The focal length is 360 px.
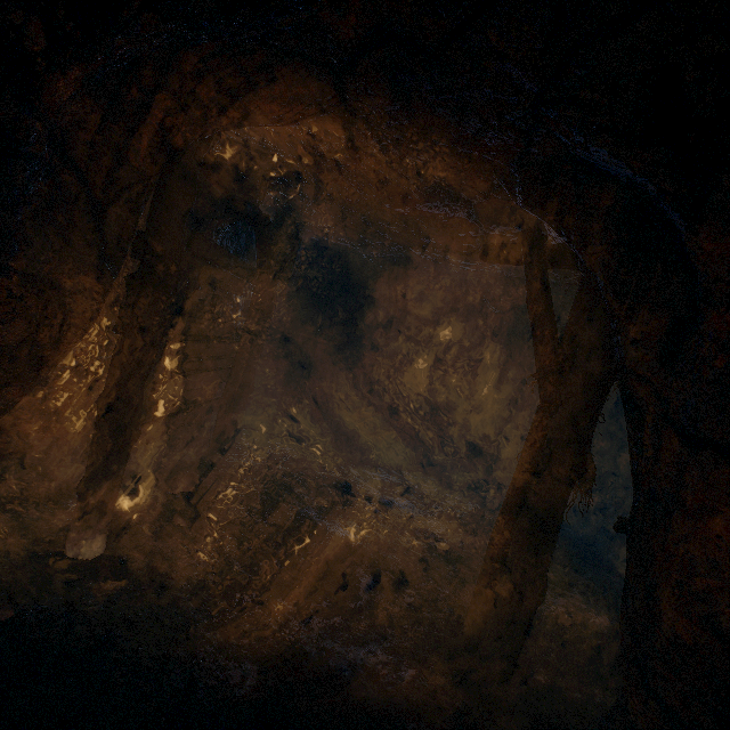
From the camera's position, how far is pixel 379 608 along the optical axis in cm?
398

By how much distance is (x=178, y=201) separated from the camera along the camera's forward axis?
130 inches

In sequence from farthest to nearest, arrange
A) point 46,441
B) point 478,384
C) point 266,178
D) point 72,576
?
point 478,384
point 266,178
point 46,441
point 72,576

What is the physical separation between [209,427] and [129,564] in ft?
8.91

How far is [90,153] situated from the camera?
9.28 ft

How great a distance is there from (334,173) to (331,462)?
17.9ft

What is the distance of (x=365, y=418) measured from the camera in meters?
8.34

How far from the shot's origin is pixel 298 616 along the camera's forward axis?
11.8 feet

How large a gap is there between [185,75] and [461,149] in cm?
230

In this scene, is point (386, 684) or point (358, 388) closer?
point (386, 684)

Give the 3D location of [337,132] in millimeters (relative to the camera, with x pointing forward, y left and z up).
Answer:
(3596, 275, 2287)

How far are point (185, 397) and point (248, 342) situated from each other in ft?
4.53

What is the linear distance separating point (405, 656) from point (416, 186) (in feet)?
15.7

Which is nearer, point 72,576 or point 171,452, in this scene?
point 72,576

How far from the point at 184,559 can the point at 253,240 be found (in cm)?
564

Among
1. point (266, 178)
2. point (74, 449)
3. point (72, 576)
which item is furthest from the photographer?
point (266, 178)

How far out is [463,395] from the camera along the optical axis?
8.38m

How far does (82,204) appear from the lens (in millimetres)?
2924

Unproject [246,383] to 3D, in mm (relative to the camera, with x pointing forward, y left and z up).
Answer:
(6852, 2216, -353)

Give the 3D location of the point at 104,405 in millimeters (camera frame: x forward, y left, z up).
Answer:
(3318, 2370, -368)

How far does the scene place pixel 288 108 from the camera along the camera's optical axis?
307cm

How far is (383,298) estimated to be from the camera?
26.6 feet

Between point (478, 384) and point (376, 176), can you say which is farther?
point (478, 384)
